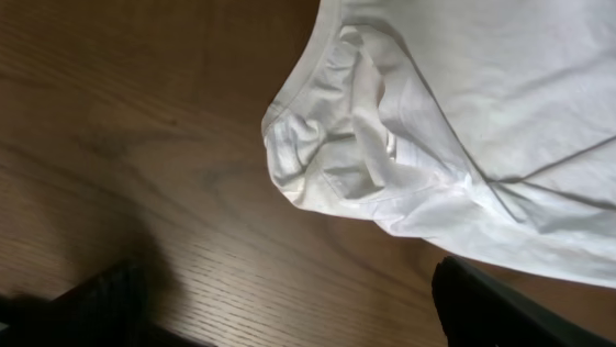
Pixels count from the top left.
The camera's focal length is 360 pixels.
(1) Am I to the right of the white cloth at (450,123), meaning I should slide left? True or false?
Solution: false
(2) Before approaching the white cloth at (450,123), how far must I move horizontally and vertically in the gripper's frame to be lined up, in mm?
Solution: right 153 and down 56
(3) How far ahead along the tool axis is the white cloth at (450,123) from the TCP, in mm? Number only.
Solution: 249
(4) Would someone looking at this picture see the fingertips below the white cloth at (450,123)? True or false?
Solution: true
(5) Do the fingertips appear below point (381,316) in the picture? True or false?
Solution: false
